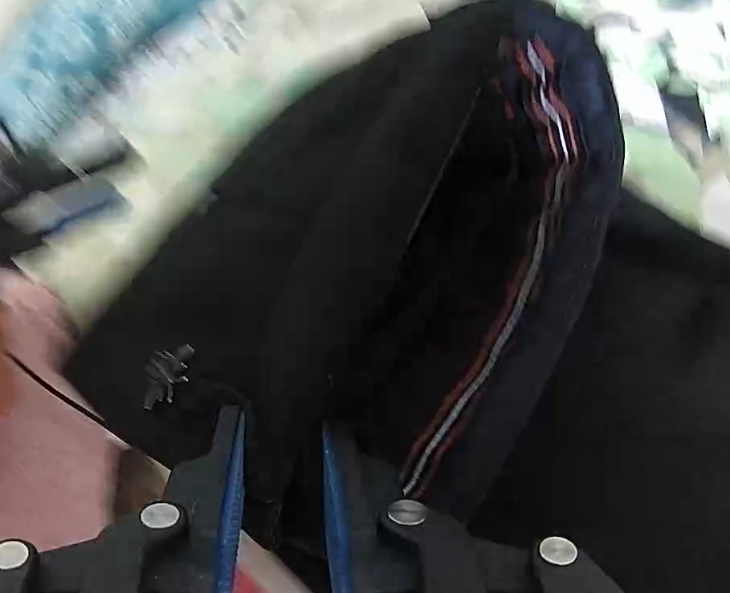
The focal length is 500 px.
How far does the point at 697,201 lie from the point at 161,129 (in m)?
0.457

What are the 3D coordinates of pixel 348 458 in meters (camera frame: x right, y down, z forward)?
(-0.003, 0.034, 0.100)

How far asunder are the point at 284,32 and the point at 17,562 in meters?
0.460

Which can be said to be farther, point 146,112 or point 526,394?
point 146,112

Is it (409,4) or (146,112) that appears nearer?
(409,4)

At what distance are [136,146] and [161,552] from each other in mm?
486

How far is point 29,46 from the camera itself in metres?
0.571

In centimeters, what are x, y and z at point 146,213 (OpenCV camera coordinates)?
(-18.0, -7.0, 37.9)

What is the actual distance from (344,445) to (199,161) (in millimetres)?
328

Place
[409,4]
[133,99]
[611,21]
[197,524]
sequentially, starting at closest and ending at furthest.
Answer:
[197,524]
[611,21]
[409,4]
[133,99]

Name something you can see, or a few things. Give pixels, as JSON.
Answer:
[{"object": "pants", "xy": [352, 239]}]

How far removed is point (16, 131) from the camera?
1.860 feet

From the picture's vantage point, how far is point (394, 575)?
70 millimetres

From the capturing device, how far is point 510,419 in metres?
0.149

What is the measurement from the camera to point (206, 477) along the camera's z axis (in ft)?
0.293

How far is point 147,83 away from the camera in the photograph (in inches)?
21.07

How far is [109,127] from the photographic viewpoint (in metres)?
0.537

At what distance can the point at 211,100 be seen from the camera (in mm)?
414
